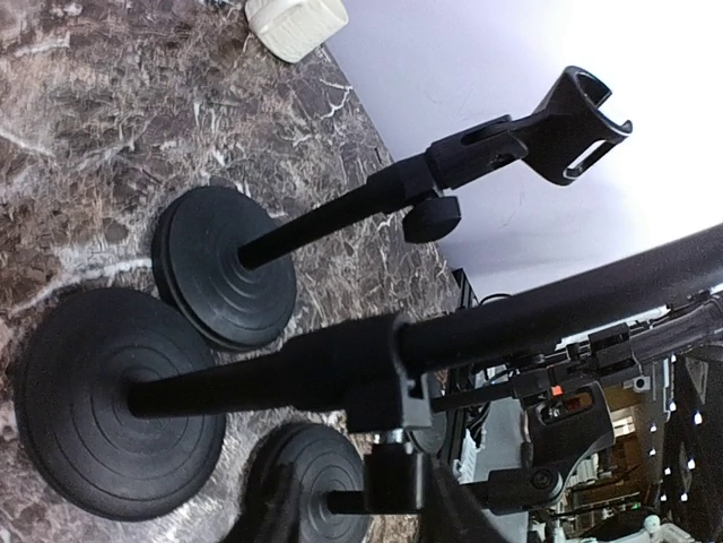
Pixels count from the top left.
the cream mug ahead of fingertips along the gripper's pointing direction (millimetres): 378
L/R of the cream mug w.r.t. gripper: left
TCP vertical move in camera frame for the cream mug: up
